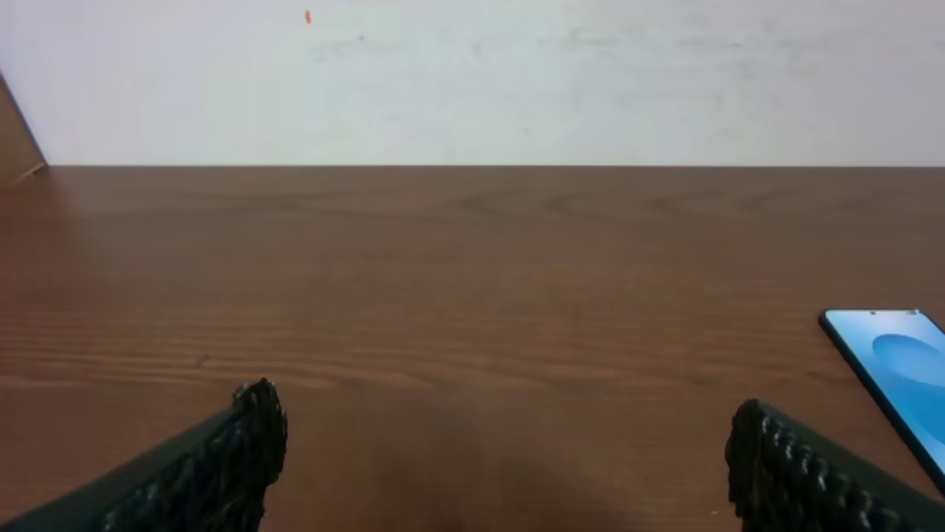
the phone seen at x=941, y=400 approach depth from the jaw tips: 15.9 cm.
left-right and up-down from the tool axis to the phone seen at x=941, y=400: 25.7 cm to the right / 14.0 cm down.
